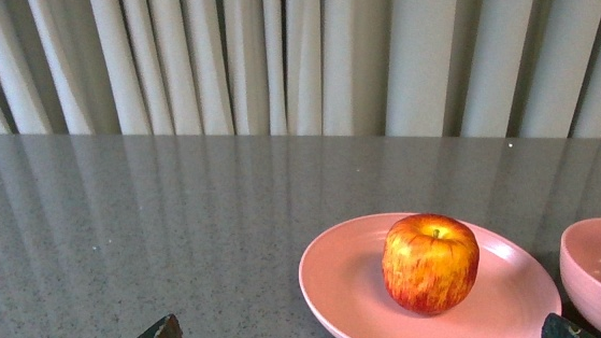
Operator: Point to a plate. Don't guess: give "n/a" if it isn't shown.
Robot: x=348, y=298
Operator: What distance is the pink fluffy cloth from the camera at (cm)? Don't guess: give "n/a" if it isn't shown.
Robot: n/a
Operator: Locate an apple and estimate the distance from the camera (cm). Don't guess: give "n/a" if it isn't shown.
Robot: x=431, y=264, 28.9 centimetres
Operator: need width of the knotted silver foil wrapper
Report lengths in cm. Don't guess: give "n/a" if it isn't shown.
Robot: n/a
